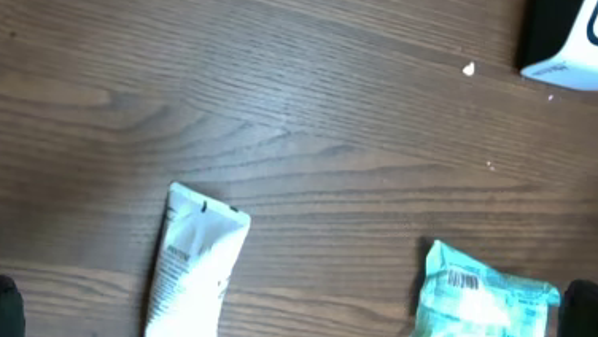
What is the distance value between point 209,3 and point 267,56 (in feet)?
0.19

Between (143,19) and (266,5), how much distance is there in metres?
0.09

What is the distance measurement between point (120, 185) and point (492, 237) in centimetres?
31.4

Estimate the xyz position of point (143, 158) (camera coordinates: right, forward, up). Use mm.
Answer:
(-110, 363, 8)

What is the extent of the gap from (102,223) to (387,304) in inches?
9.20

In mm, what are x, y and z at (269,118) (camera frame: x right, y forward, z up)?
(-23, 389, 38)

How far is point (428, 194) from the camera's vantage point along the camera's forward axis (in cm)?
43.8

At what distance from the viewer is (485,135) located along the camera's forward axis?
449mm

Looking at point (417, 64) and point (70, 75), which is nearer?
point (70, 75)

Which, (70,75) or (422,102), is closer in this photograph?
(70,75)

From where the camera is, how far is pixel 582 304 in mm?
91

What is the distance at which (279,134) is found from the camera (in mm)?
392

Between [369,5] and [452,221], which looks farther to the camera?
[452,221]

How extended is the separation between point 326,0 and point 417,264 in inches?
8.99

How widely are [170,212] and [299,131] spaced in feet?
0.37

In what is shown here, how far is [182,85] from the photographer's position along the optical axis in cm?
36.6

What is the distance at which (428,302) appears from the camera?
17.03 inches

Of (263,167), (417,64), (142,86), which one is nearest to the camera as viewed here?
(142,86)

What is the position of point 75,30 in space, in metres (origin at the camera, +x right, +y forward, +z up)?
(-0.152, 0.340, 0.094)

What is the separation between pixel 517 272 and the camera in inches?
18.65

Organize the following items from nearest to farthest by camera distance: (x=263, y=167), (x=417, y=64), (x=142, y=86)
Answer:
(x=142, y=86)
(x=263, y=167)
(x=417, y=64)

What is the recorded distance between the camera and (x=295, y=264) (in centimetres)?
40.7

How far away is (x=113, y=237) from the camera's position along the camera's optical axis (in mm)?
363
